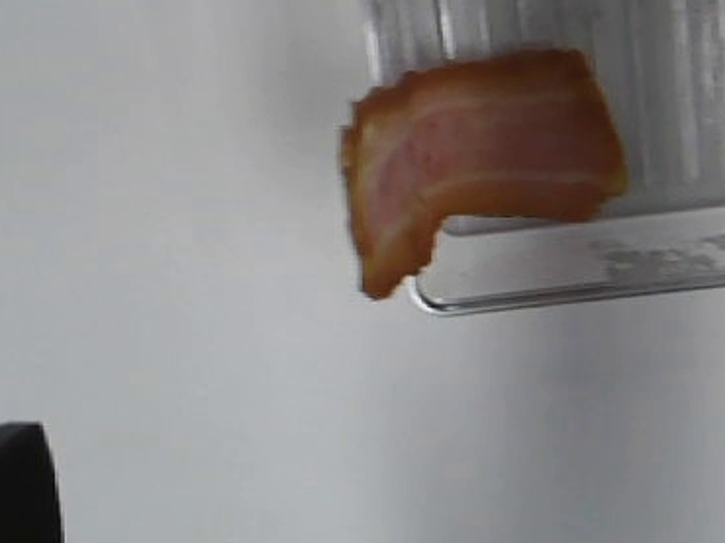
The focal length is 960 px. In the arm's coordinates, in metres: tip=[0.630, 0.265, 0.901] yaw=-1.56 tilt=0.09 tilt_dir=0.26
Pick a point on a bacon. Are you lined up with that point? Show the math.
Bacon: at (510, 136)
Going straight down, the gripper lands at: (442, 196)
Gap right in the image ≈ 0.019 m
Gap up in the image ≈ 0.015 m
Image right, in the arm's axes = (cos(yaw), sin(yaw)) = (cos(-1.56), sin(-1.56)) = (0.011, -1.000)
Image up, in the arm's axes = (-sin(yaw), cos(yaw)) = (1.000, 0.011)
Move = gap right · image right + gap up · image up = 0.019 · (0.011, -1.000) + 0.015 · (1.000, 0.011) = (0.015, -0.019) m
Target = tip + move = (0.630, 0.265) + (0.015, -0.019) = (0.645, 0.246) m
Distance to move = √(0.015² + (-0.019)²) = 0.024 m
Lined up (within 0.02 m)? 0.024 ≥ 0.02, so no
